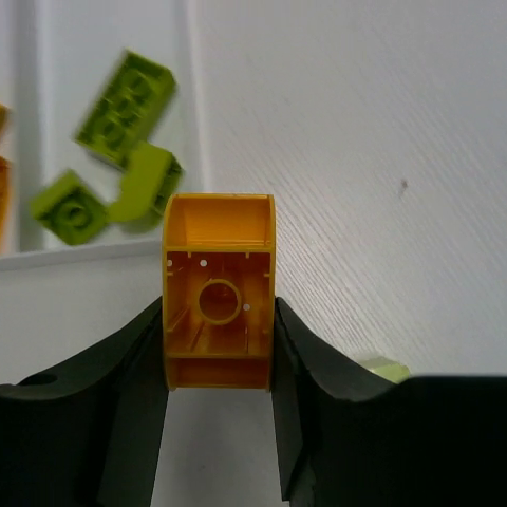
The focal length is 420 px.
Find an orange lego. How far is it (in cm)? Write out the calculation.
Pixel: (217, 237)
Edges: (219, 194), (219, 386)
Span in the image = 386 − 194 = 192 px
Physical span ≈ 5.8 cm
Depth = focal length × physical span ÷ span in the image = 420 × 5.8 ÷ 192 = 12.7 cm
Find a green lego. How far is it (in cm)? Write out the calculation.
Pixel: (67, 208)
Edges: (47, 187), (91, 237)
Span in the image = √((91 − 47)² + (237 − 187)²) = 67 px
Physical span ≈ 3.6 cm
Depth = focal length × physical span ÷ span in the image = 420 × 3.6 ÷ 67 = 22.6 cm
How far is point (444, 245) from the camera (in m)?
0.24
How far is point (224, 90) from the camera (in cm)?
26.4
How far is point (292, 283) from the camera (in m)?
0.24
